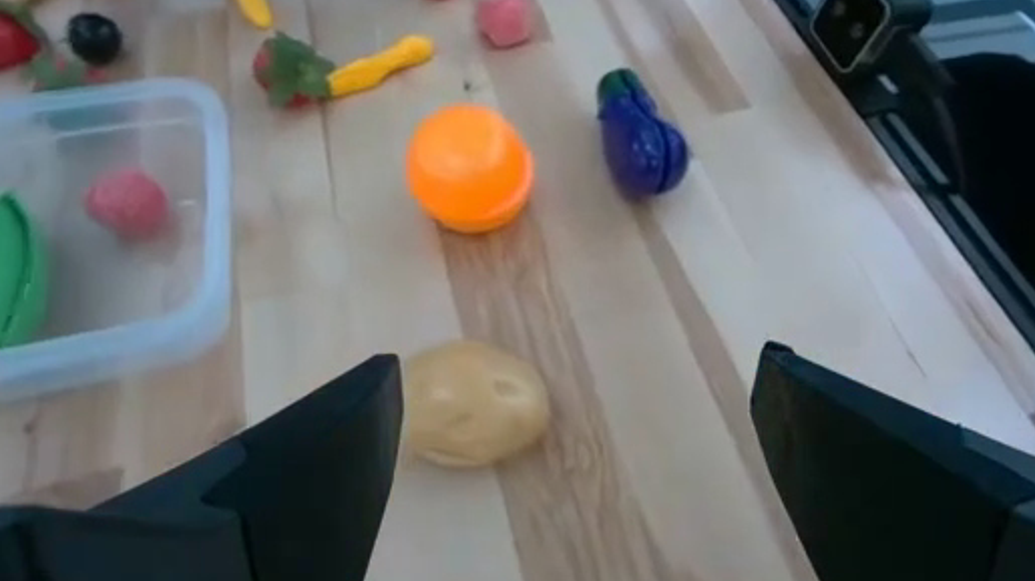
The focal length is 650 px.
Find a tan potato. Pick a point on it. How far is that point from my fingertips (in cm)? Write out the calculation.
Where the fingertips would meet: pixel (573, 380), depth ≈ 11.0 cm
Tan potato: pixel (477, 407), depth ≈ 21.9 cm
Forward = object depth - fingertip depth = 21.9 - 11.0 = 10.9 cm
Right of the fingertips ≈ -2.2 cm
Down from the fingertips ≈ 2.8 cm
Total distance = √(forward² + right² + down²) = √(10.9² + (-2.2)² + 2.8²) = 11.5 cm
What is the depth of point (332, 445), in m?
0.08
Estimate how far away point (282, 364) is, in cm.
26.0
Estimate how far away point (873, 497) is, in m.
0.07
